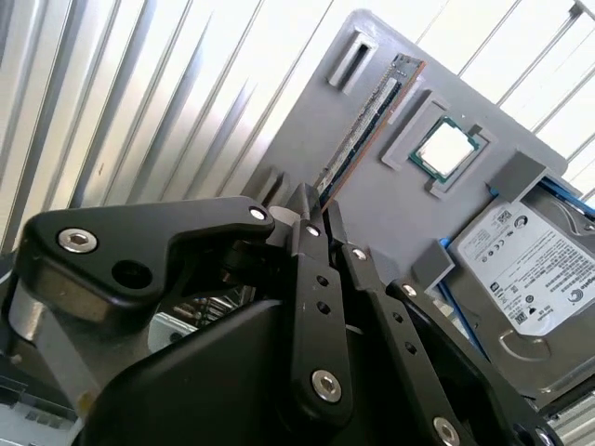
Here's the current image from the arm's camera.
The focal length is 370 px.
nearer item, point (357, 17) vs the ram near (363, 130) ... The ram near (363, 130).
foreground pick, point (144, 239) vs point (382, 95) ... Point (144, 239).
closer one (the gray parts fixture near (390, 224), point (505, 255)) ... Point (505, 255).
